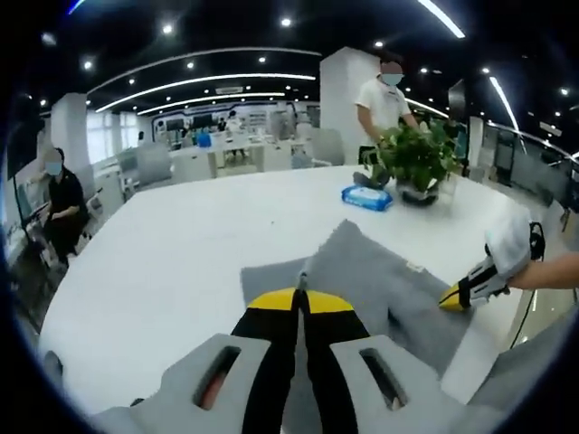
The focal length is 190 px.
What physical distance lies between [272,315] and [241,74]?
214.48 inches

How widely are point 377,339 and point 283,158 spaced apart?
284.8cm

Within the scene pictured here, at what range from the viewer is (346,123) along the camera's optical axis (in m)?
3.223

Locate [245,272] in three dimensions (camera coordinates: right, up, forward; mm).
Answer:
(-98, -120, 344)

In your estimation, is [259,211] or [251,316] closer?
[251,316]

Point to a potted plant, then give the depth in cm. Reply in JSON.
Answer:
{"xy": [418, 163], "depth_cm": 54.3}

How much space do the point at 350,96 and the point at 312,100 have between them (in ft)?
10.294

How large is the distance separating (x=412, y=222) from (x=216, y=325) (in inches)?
22.53

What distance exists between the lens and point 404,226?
496mm

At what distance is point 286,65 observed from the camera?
3930 mm

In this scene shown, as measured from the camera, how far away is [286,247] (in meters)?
0.424

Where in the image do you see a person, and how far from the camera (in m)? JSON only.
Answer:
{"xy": [384, 95], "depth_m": 1.355}

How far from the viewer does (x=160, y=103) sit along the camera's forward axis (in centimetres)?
420.8

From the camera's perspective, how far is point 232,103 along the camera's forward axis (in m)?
5.134

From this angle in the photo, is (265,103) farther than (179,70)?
Yes

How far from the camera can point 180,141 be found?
4485mm

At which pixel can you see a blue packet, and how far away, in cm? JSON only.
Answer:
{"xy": [366, 196], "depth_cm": 62.1}

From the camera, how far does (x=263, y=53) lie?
314.4cm

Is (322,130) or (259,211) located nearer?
(259,211)

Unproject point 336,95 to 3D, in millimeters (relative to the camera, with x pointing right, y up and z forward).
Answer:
(782, 2296, 3309)
